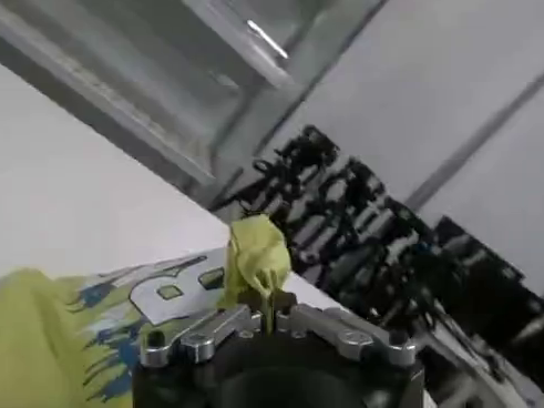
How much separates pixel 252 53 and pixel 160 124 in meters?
0.38

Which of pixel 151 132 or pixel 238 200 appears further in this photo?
pixel 238 200

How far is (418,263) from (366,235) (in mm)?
284

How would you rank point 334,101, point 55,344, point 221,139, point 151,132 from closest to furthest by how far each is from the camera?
point 55,344, point 151,132, point 221,139, point 334,101

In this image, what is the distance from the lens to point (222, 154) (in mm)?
1189

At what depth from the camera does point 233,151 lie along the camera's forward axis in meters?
1.13

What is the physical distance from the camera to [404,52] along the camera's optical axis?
167.9 centimetres

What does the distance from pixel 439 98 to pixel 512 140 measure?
0.51 metres

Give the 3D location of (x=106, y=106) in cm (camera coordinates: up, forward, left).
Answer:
(26.2, 95.7, 44.7)

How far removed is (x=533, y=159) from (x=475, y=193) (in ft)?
1.12

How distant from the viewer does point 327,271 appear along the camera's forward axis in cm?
166.2

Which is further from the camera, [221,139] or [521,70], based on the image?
[521,70]

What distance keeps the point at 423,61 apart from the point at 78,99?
147.1 centimetres

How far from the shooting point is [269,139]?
994 mm

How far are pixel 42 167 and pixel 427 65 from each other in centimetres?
175.4

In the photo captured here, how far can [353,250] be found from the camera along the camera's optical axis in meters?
1.63

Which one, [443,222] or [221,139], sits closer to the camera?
[221,139]

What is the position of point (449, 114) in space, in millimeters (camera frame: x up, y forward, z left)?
(435, 1855, -861)

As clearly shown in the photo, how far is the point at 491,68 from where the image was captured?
1.80 meters

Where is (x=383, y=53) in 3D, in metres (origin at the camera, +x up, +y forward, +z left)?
(0.662, 1.658, -0.489)

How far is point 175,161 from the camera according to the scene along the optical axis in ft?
3.46

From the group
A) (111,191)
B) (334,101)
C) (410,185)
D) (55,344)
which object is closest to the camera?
(55,344)

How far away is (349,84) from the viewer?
66.15 inches
